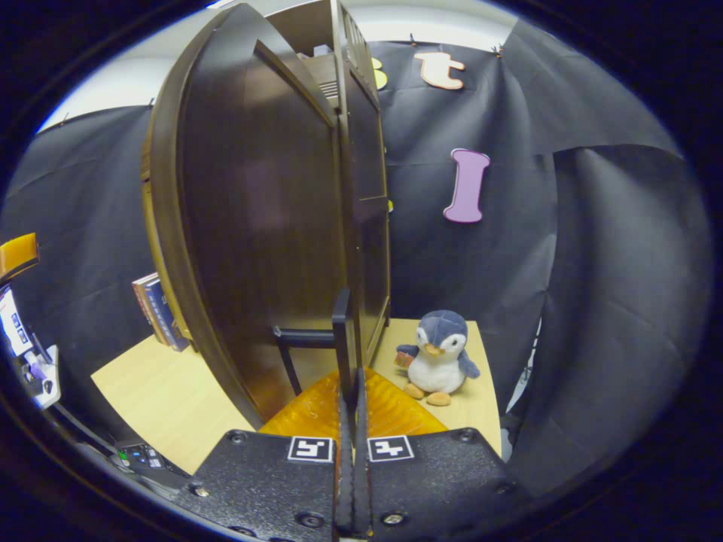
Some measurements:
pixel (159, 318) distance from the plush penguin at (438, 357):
783 millimeters.
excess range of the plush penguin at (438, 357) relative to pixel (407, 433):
331 millimeters.
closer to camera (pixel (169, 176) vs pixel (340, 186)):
Pixel (169, 176).
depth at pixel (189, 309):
83 millimeters.
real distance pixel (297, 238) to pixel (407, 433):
157 millimeters.
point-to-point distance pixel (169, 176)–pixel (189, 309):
63 millimeters.
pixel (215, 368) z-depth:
97 millimeters.
